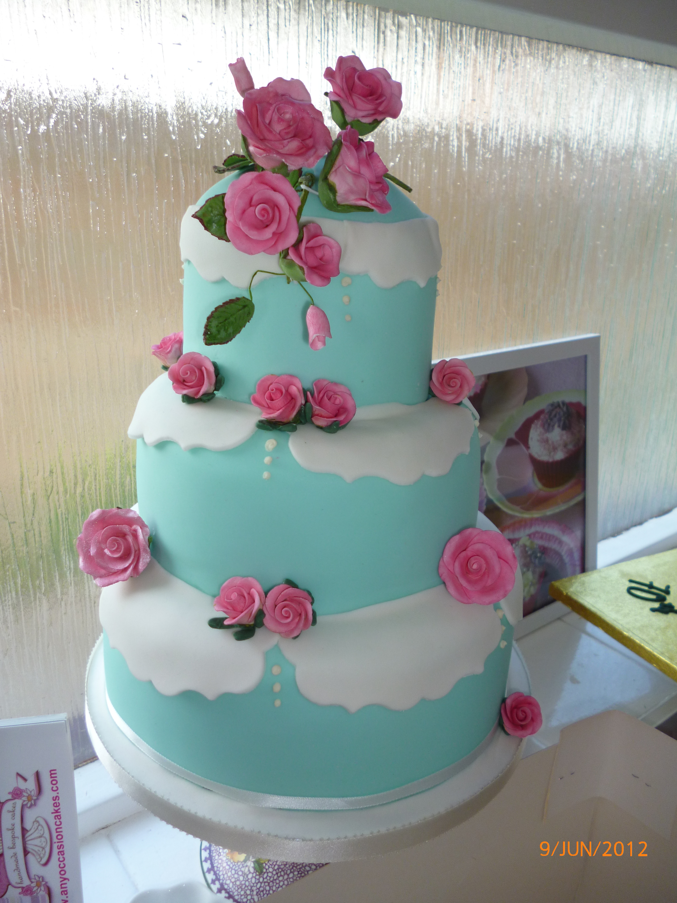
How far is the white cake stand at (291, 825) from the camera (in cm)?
52.4
